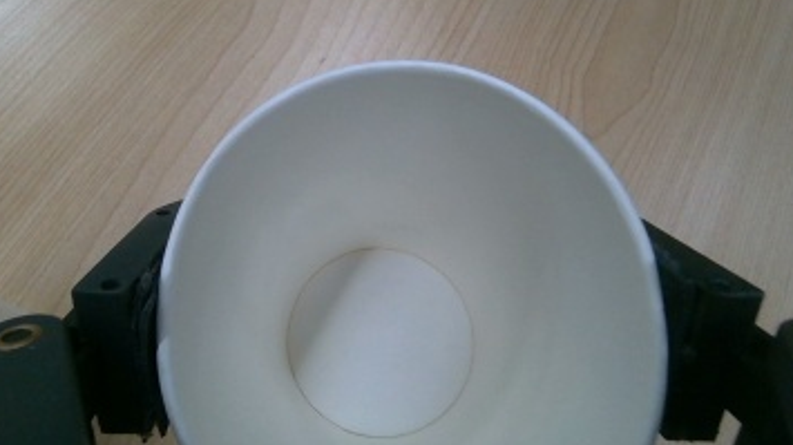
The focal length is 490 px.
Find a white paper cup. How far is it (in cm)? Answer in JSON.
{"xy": [412, 320], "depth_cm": 11.9}
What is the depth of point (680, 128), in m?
0.17
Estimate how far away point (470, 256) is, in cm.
10.2
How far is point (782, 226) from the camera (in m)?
0.16
